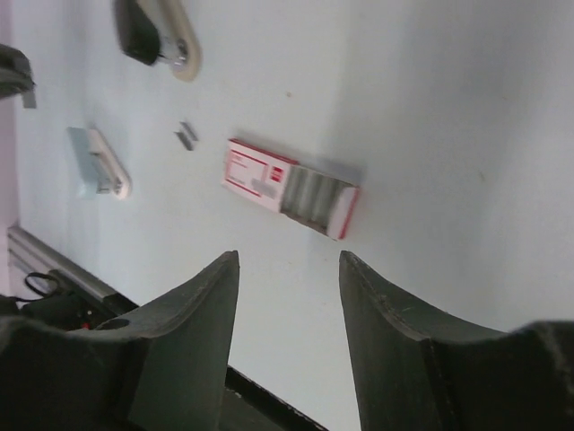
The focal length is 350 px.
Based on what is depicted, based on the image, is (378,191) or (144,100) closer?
(378,191)

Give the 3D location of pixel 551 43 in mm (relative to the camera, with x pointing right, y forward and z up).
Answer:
(124, 166, 83)

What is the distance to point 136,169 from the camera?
39.2 centimetres

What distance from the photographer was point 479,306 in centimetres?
19.7

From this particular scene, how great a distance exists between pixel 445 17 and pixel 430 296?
0.525 ft

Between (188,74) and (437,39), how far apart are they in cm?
21.8

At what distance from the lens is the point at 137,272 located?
416mm

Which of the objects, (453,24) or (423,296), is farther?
(423,296)

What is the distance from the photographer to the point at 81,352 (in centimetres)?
4.3

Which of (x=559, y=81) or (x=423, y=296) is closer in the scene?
(x=559, y=81)

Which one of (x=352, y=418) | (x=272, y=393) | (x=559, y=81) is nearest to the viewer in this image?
(x=559, y=81)

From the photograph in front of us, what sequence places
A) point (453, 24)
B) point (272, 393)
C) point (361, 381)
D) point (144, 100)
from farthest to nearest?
1. point (144, 100)
2. point (272, 393)
3. point (453, 24)
4. point (361, 381)

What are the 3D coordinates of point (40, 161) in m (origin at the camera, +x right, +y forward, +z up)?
(-0.404, 0.559, 0.091)

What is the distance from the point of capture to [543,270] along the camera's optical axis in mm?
177

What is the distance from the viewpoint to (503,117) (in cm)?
18.0

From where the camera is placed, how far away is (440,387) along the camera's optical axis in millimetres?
56

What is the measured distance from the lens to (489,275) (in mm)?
192

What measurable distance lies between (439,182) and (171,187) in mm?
259

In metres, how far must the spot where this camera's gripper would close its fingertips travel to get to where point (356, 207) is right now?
0.100

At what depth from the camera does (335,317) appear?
25.6 cm

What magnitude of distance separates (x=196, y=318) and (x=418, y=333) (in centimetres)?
5.0

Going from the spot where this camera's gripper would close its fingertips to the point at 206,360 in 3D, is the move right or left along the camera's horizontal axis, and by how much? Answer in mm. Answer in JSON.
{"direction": "left", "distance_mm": 21}

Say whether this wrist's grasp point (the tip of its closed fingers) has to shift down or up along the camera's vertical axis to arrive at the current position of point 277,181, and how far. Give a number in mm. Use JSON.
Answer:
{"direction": "up", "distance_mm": 44}

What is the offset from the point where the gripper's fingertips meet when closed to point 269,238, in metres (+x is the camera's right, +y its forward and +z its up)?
(-0.016, 0.136, 0.000)

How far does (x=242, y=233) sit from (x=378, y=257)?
124mm

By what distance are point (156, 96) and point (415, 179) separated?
278mm

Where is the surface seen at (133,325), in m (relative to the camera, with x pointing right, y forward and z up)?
(-0.033, 0.072, -0.022)
